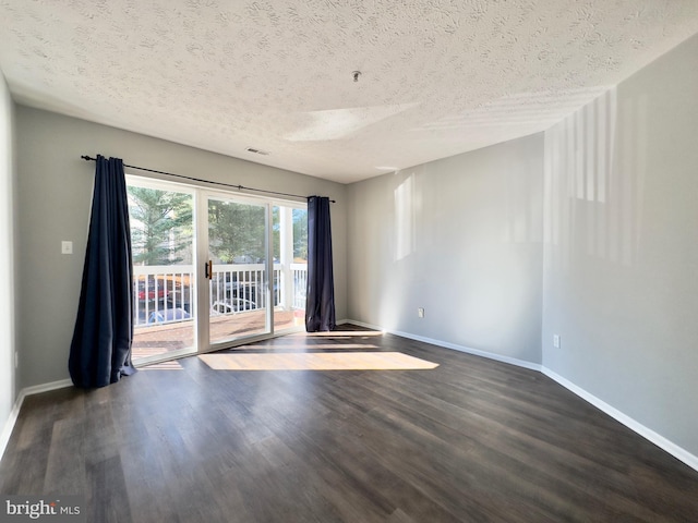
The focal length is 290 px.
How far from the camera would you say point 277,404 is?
2.36 meters

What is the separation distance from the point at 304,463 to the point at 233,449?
0.48 m

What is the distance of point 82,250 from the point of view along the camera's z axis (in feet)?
9.04

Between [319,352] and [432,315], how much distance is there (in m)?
1.62

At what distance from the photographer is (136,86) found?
221cm

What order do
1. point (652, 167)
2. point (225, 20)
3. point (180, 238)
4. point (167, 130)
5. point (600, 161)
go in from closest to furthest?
1. point (225, 20)
2. point (652, 167)
3. point (600, 161)
4. point (167, 130)
5. point (180, 238)

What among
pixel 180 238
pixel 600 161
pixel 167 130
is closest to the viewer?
pixel 600 161

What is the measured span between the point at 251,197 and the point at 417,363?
3.03 meters

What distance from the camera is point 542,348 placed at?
3039 millimetres

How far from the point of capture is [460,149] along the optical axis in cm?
353

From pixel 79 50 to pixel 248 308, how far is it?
3275 mm

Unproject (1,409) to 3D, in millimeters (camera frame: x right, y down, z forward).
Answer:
(-2239, 953, 1868)

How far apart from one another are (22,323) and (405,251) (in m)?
4.13

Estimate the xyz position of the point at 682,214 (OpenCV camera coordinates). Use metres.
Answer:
(2.00, -0.29, 1.74)

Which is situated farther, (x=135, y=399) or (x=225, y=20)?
(x=135, y=399)

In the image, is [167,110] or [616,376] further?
[167,110]

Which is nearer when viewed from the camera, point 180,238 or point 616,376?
point 616,376

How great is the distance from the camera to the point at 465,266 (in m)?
3.64

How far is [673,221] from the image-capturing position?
1.79m

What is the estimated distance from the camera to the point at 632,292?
2068mm

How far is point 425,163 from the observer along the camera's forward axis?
13.2 feet

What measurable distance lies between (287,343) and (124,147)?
2.92 m

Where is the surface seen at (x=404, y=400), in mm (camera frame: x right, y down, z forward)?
(461, 1164, 2426)
